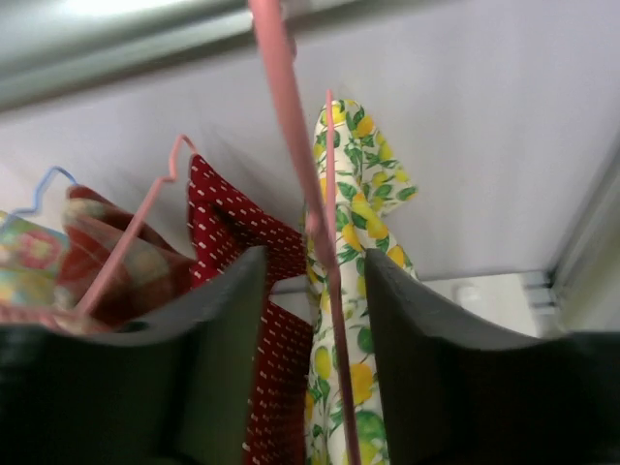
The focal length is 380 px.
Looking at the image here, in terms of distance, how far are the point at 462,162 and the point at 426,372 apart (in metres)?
0.324

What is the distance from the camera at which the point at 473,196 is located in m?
0.394

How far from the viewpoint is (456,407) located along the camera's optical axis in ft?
0.201

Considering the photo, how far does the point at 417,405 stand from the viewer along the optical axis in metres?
0.082

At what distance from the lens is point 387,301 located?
0.105 metres

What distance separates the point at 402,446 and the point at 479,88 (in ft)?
0.951

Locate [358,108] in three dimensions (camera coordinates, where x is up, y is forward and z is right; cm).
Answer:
(10.7, 31.1, 3.6)

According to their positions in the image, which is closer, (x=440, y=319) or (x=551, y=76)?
(x=440, y=319)

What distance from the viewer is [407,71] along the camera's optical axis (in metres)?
0.289

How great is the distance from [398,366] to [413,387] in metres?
0.011

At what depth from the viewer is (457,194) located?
393mm

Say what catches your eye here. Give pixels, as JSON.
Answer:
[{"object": "pink hanger wire", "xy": [334, 291]}, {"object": "skirt", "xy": [373, 387]}]

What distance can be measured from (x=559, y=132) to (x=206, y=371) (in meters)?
0.370

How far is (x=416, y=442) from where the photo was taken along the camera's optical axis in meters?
0.083

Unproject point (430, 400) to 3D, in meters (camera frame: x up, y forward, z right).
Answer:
(-0.032, 0.073, 0.023)

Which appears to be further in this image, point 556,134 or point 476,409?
point 556,134

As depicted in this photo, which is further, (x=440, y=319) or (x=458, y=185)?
(x=458, y=185)

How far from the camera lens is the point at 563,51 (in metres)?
0.276
